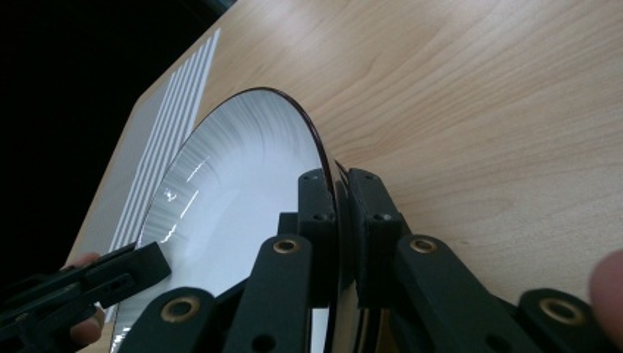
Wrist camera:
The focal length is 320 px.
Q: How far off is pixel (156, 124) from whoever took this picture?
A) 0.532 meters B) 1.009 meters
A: A) 0.532 meters
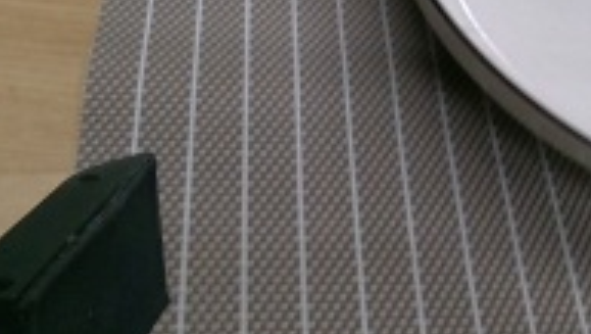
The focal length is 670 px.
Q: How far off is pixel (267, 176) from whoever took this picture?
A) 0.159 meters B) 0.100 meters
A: A) 0.159 meters
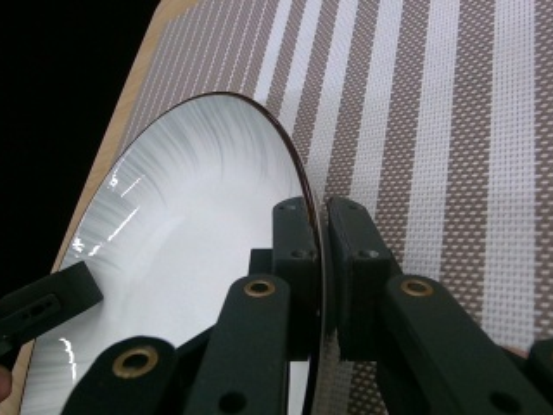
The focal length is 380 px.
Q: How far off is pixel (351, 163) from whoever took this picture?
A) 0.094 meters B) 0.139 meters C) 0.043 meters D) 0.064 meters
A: B) 0.139 meters
